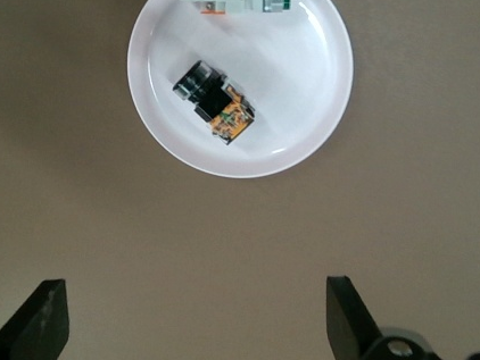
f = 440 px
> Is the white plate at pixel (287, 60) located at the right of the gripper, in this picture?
Yes.
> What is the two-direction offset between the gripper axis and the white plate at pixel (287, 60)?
Right 6.3 centimeters; up 8.9 centimeters.
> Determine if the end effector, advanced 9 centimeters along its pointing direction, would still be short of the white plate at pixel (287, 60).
Yes.
